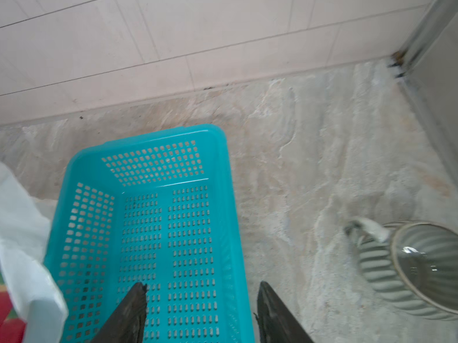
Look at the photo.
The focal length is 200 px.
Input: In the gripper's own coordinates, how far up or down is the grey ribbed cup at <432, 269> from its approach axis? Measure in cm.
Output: Down 11.8 cm
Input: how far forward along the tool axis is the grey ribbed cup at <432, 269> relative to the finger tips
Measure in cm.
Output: 10.9 cm
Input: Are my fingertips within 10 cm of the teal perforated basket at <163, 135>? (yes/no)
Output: No
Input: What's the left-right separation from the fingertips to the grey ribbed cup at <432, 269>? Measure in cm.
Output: Right 29.2 cm
